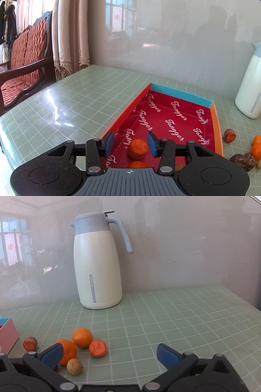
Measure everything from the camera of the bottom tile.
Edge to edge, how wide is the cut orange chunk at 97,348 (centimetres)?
approx. 3 centimetres

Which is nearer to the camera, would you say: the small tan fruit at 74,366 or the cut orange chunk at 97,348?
the small tan fruit

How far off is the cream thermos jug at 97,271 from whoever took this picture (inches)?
approx. 14 inches

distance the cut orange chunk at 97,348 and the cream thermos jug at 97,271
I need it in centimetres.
approx. 20 centimetres

